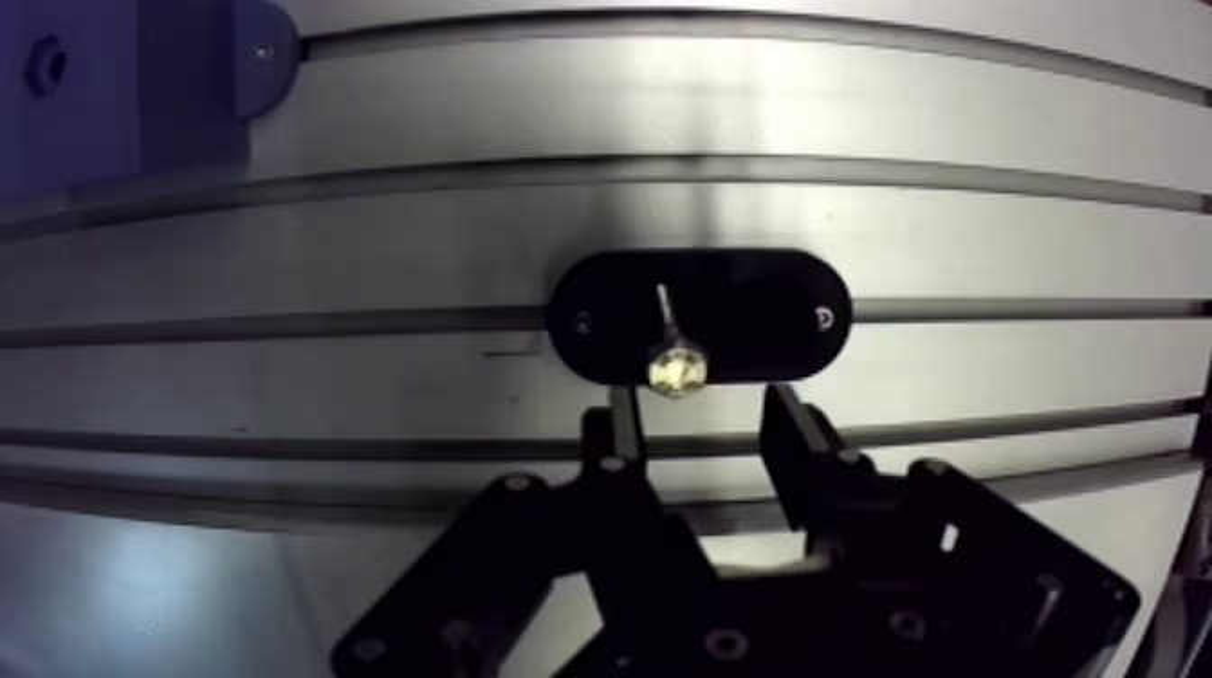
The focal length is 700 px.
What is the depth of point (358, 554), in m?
0.255
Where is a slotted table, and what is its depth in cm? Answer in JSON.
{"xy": [722, 110], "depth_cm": 21.6}
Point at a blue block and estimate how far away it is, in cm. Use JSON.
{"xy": [125, 92], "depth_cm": 14.9}
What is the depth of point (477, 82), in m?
0.215
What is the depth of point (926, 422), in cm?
24.9
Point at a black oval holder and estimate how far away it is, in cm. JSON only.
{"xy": [758, 316], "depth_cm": 22.3}
